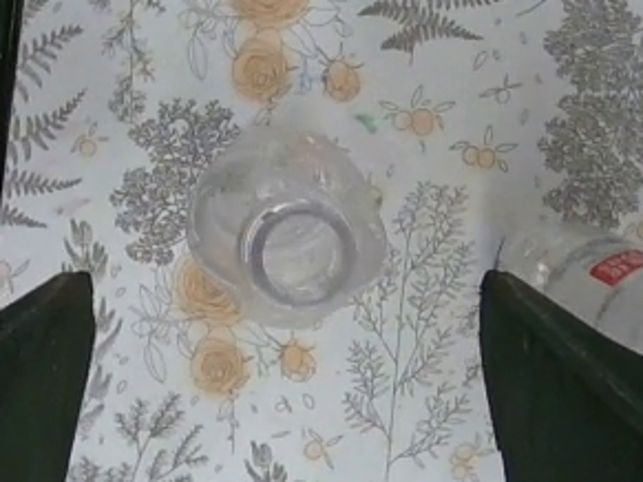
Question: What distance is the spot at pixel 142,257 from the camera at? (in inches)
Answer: Around 16.6 in.

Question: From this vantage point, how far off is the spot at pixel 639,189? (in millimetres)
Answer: I'd estimate 438 mm.

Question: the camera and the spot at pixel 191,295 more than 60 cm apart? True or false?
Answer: False.

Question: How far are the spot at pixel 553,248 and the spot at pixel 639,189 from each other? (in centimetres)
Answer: Estimated: 6.8 cm.

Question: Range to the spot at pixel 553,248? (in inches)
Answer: Around 16.0 in.

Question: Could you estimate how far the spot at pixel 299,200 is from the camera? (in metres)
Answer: Estimated at 0.224 m.

